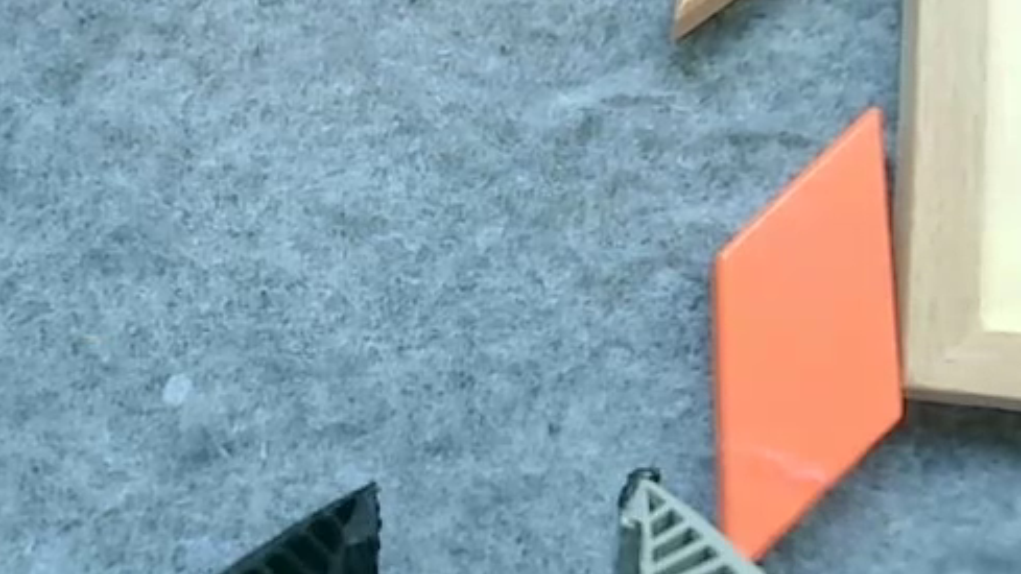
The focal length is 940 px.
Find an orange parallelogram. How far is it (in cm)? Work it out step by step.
Location: (804, 291)
Opposite edges: (715, 337), (896, 330)
Size in pixels = √((896 - 715)² + (337 - 330)²) = 181 px
Physical size ≈ 2.5 cm
Depth = focal length × physical size / size in pixels = 940 × 2.5 / 181 = 13.0 cm
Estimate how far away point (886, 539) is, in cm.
13.7
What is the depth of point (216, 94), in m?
0.17
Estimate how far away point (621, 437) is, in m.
0.15
